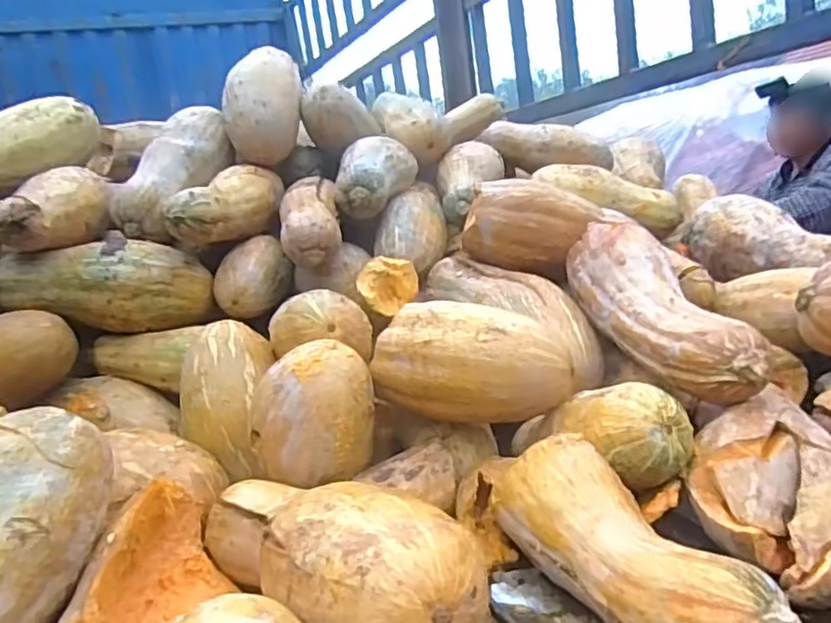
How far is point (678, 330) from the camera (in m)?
0.714
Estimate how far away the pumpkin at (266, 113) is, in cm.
117.4
